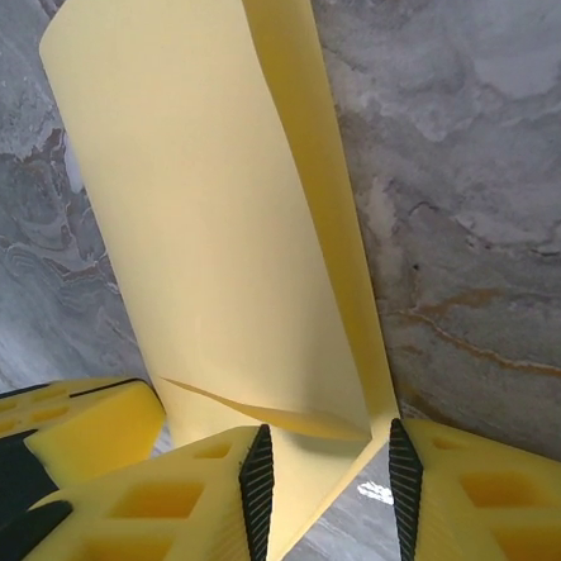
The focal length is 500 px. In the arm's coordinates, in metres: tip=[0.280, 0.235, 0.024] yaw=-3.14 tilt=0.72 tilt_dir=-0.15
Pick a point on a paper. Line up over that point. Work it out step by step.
Paper: at (208, 207)
Where the gripper would land: (349, 429)
Offset right in the picture ≈ -0.035 m
Offset up in the picture ≈ 0.040 m
Picture right, in the arm's axes = (cos(yaw), sin(yaw)) = (cos(-3.14), sin(-3.14)) = (-1.000, -0.002)
Picture up, in the arm's axes = (-sin(yaw), cos(yaw)) = (0.002, -1.000)
Move = offset right × picture right + offset up × picture up = -0.035 × (-1.000, -0.002) + 0.040 × (0.002, -1.000) = (0.035, -0.040) m
Goal = tip + move = (0.280, 0.235) + (0.035, -0.040) = (0.315, 0.195) m
Length of the move = √(0.035² + (-0.040)²) = 0.053 m
Lined up before the move (within 0.02 m)? 0.053 ≥ 0.02, so no
